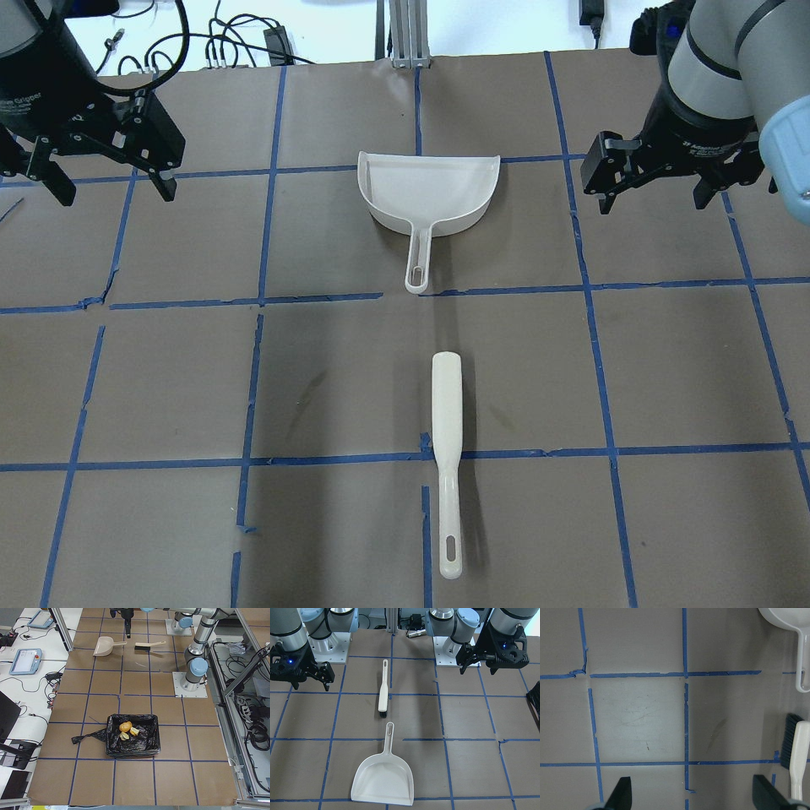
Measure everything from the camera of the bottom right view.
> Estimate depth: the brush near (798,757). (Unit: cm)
Roughly 47.6 centimetres.
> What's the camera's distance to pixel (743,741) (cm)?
Roughly 52.0 centimetres.
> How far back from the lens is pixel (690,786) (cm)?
Roughly 54.9 centimetres.
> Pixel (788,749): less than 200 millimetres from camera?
No.
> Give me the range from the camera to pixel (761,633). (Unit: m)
Roughly 0.464 metres.
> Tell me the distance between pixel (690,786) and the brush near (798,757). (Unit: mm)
Roughly 281 millimetres.
